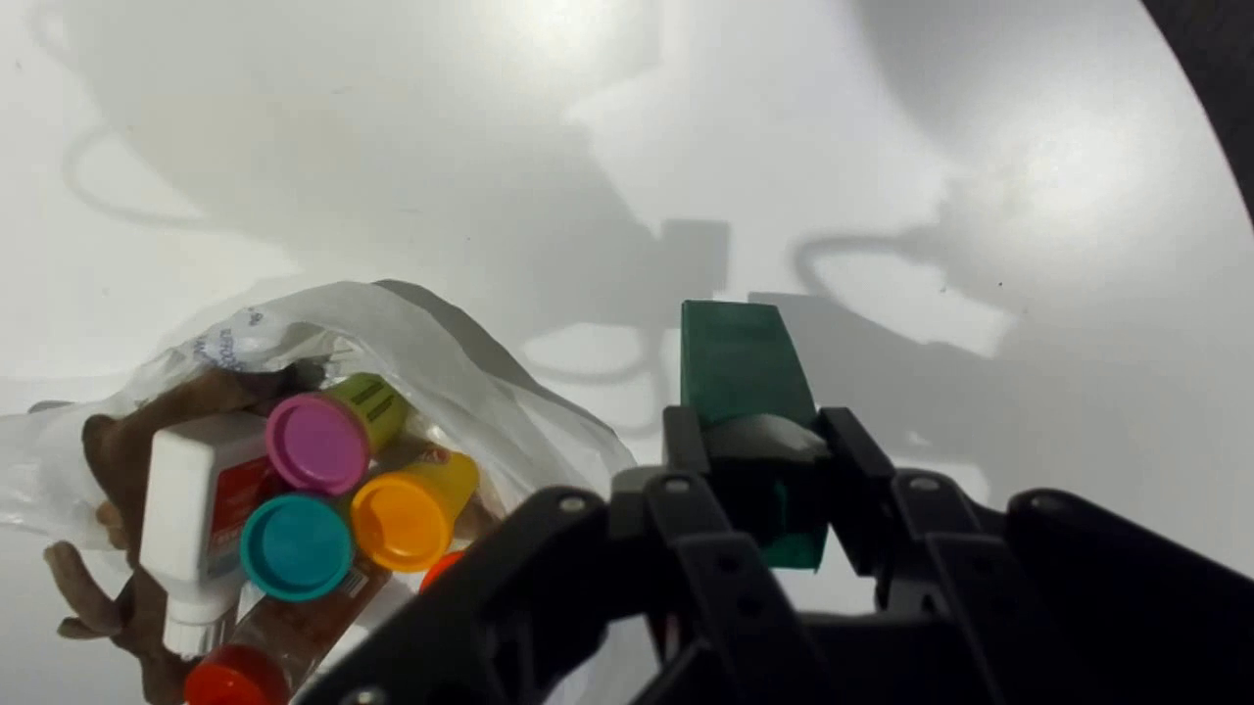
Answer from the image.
On which side should I place a label so it sits over the teal lid at <298, 540>, left or right?
left

After flipping this image so top swaps with bottom, is the purple lid at <315, 434> on the left or right?
left

If this photo were turned upside down, which would then appear lower in it: the yellow lid at <403, 525> or the red-orange lid at <237, 677>?
the yellow lid

Starting from the middle of the photo, should the arm slide right or left to avoid the red-orange lid at <237, 677>?
right

Which half of the photo, right or left, would you crop off to keep the teal lid at <298, 540>?
right

In a Cartesian frame with y pointing up over the image, would subtracting the y of the purple lid at <315, 434> from the y of the teal lid at <298, 540> give a positive or negative number?
negative

